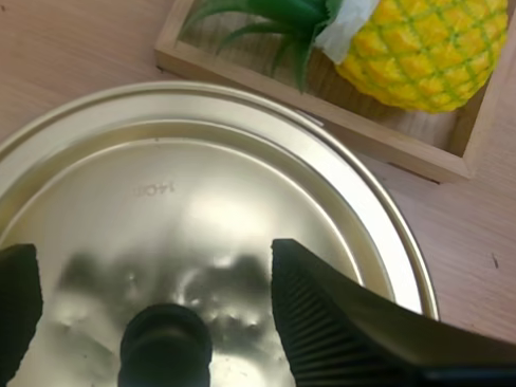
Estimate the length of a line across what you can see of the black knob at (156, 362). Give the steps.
Actual size ≈ 2.4 cm
Endpoints: (121, 362), (210, 362)
Size in the image = 210 - 121 = 89 px
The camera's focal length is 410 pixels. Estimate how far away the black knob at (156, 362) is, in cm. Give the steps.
Distance from the camera = focal length · actual size / size in the image = 410 · 2.4 / 89 = 11.1 cm
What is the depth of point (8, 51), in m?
0.21
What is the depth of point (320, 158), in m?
0.14
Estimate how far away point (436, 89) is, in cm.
16.6
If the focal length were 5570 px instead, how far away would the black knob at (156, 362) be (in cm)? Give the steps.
Distance from the camera = focal length · actual size / size in the image = 5570 · 2.4 / 89 = 150.2 cm
